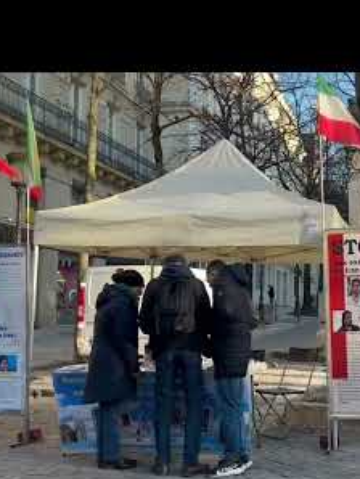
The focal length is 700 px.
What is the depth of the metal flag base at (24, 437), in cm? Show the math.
Edges: (10, 444), (42, 436)
True size: about 34.8 cm
Size in the image = sqrt((42 - 10)^2 + (444 - 436)^2) = 33 px
Depth = focal length * true size / size in the image = 700 * 34.8 / 33 = 738.2 cm
